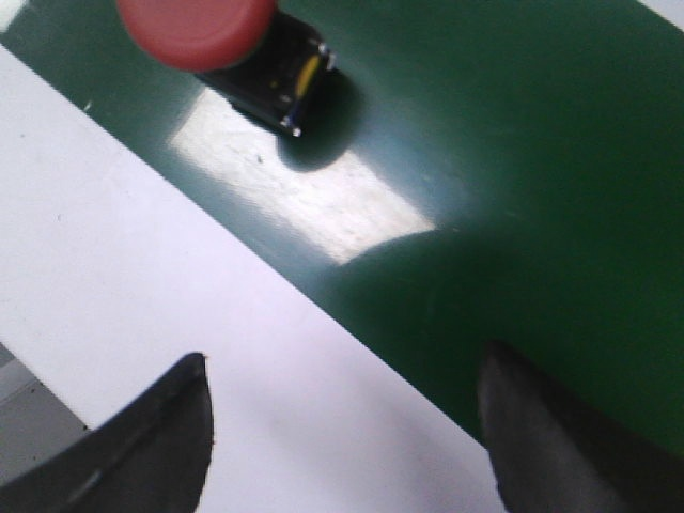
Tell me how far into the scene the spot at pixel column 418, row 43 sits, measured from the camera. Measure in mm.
about 185 mm
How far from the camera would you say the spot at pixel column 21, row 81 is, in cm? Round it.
about 29 cm
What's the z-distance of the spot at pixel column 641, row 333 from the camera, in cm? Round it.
about 17 cm
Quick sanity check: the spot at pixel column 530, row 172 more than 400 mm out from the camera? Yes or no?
no
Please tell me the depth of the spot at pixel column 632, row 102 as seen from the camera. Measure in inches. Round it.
about 7 in
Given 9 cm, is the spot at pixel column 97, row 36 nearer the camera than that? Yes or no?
no
